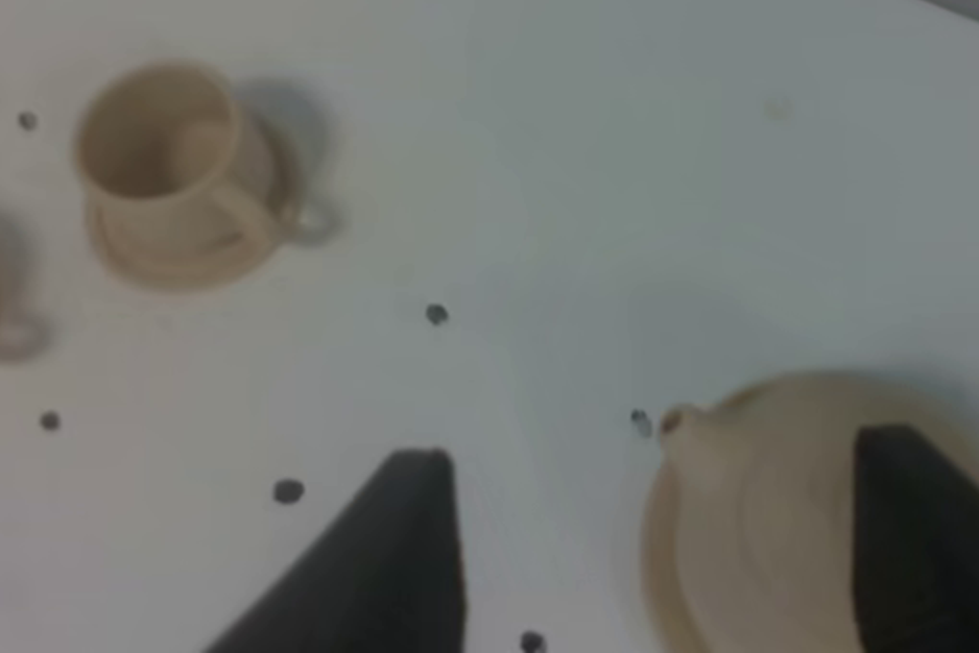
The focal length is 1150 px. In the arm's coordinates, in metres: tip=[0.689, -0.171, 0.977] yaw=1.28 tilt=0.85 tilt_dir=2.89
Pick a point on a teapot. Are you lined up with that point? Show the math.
Teapot: pixel (782, 548)
Spot straight below the gripper: below the image
Offset right in the image ≈ 0.033 m
Offset up in the image ≈ 0.023 m
Image right, in the arm's axes = (cos(yaw), sin(yaw)) = (cos(1.28), sin(1.28)) = (0.287, 0.958)
Image up, in the arm's axes = (-sin(yaw), cos(yaw)) = (-0.958, 0.287)
Move = offset right × image right + offset up × image up = 0.033 × (0.287, 0.958) + 0.023 × (-0.958, 0.287) = (-0.013, 0.038) m
Target = tip + move = (0.689, -0.171) + (-0.013, 0.038) = (0.676, -0.133) m
Distance to move = √((-0.013)² + 0.038²) = 0.040 m
Lined up (within 0.02 m)? 0.040 ≥ 0.02, so no
